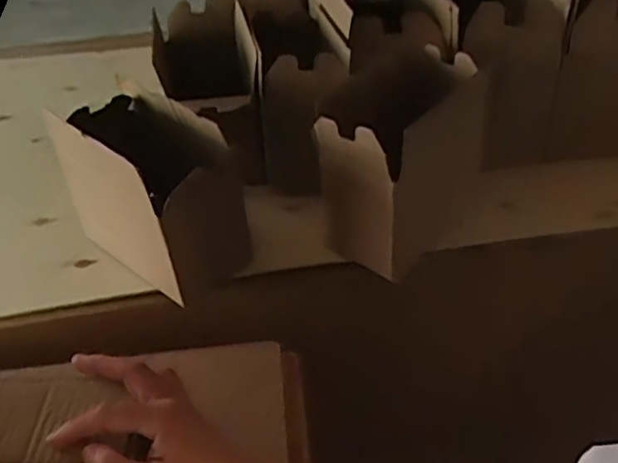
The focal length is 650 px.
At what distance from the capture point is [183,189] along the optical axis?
1.967 ft

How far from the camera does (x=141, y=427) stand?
1.326ft

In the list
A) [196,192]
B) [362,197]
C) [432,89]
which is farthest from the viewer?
[432,89]

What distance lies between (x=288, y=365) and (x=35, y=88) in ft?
2.40

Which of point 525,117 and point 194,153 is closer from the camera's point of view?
point 194,153

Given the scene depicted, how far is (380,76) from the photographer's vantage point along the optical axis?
91.4 cm

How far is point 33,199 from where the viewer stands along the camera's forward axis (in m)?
0.87

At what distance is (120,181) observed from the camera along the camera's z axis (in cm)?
61.8

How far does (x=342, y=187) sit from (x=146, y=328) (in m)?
0.27

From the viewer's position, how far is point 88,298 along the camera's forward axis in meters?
0.77

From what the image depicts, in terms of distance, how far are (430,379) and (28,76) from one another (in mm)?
830

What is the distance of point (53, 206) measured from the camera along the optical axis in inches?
33.51

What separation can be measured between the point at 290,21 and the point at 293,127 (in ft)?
0.92

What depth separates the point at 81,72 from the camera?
1122 mm

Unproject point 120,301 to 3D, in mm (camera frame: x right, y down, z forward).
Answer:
(-210, 78, 729)

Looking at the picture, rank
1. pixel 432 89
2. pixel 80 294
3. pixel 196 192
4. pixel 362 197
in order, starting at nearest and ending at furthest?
pixel 196 192 → pixel 362 197 → pixel 80 294 → pixel 432 89

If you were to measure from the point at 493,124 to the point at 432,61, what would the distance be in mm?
160

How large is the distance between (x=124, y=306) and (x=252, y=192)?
0.26 metres

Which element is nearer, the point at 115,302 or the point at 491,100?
the point at 115,302

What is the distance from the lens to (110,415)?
405mm

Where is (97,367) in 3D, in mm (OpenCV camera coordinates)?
(-144, 93, 446)

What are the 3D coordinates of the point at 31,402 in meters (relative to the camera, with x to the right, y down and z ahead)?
(-0.191, 0.118, 0.451)

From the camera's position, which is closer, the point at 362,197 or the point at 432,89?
the point at 362,197
